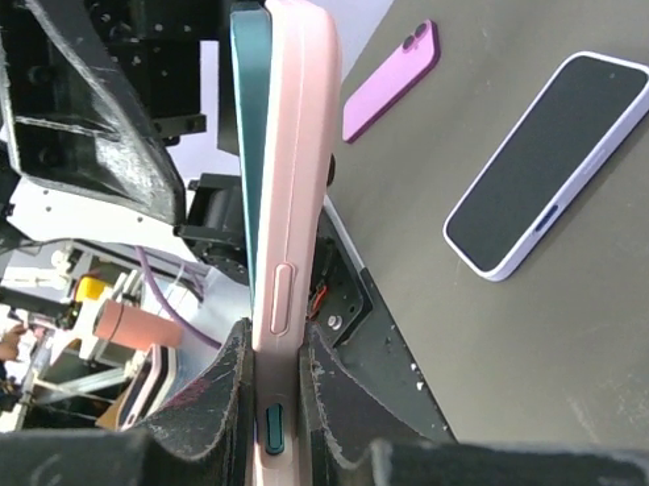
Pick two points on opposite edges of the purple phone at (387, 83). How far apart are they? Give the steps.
True size ≈ 14.7 cm
Endpoints: (342, 129), (437, 34)
Size in pixels = √((437 − 342)² + (129 − 34)²) = 134 px
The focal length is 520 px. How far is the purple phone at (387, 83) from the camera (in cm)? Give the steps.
Distance from the camera = focal length × true size ÷ size in pixels = 520 × 14.7 ÷ 134 = 57.0 cm
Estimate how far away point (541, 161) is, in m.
0.327
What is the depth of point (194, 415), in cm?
8.4
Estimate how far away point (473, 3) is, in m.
0.483
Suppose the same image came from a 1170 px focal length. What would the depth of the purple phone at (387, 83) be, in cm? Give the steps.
Distance from the camera = focal length × true size ÷ size in pixels = 1170 × 14.7 ÷ 134 = 128.4 cm
